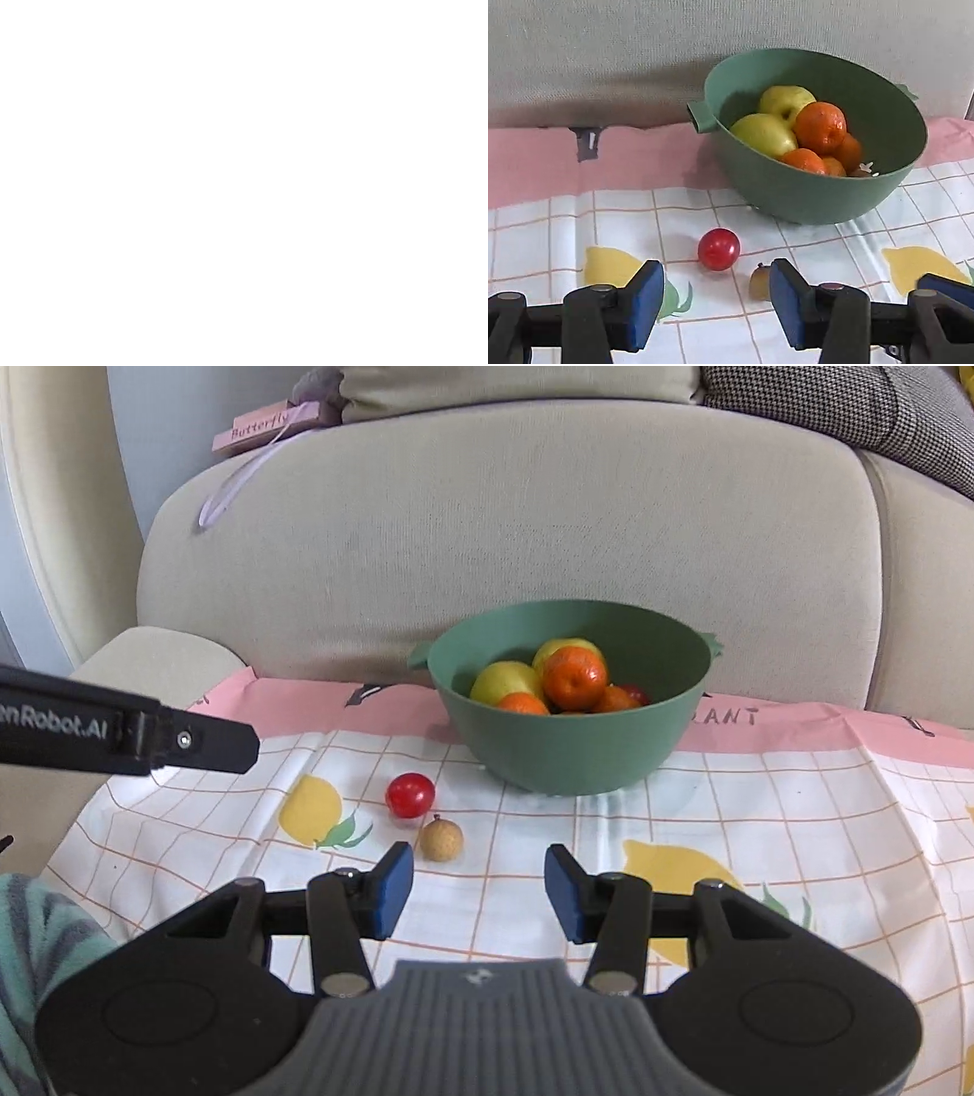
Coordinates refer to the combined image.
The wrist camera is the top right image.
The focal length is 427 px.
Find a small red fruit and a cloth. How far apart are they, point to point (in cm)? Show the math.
Small red fruit: pixel (719, 249), depth ≈ 29.8 cm
Cloth: pixel (532, 220), depth ≈ 31.5 cm
Offset across the image ≈ 15.0 cm
Depth offset = 31.5 - 29.8 = 1.7 cm
Distance = sqrt(offset across the image^2 + depth offset^2) = sqrt(15.0^2 + 1.7^2) = 15.1 cm
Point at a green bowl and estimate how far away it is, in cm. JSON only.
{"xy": [834, 196], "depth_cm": 29.2}
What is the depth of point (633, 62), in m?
0.41
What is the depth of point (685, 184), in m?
0.36
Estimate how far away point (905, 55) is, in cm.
48.5
